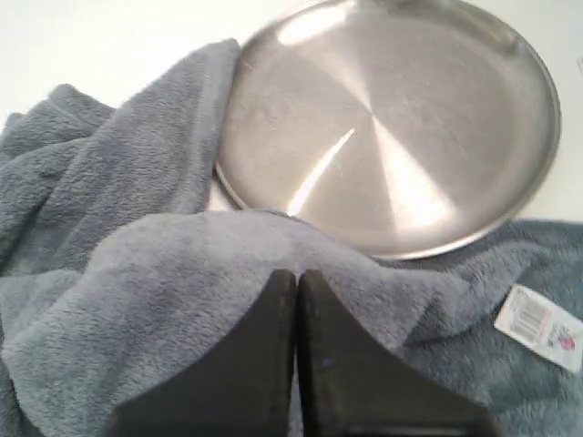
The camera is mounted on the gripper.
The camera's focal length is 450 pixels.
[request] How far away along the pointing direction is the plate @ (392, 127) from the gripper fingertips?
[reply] 25.0 cm
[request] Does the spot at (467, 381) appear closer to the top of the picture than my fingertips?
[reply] no
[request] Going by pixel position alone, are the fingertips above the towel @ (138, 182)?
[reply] no
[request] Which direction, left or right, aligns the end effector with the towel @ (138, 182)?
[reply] left
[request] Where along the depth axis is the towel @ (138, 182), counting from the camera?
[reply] 32.1 cm
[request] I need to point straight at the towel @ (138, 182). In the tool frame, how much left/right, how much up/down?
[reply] left 10.8 cm, then down 2.6 cm
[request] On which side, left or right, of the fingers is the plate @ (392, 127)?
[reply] right
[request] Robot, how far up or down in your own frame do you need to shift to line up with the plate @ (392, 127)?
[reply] up 0.4 cm
